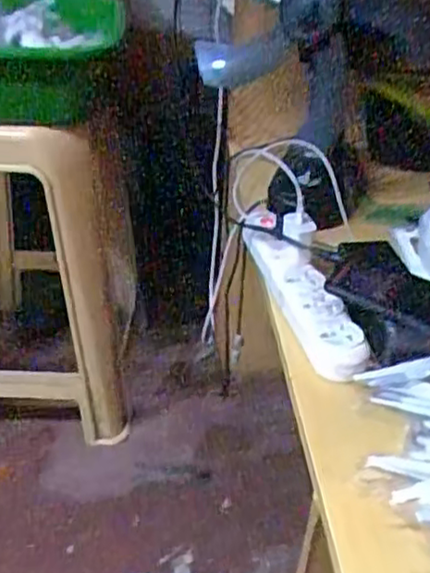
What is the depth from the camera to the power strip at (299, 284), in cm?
70.1
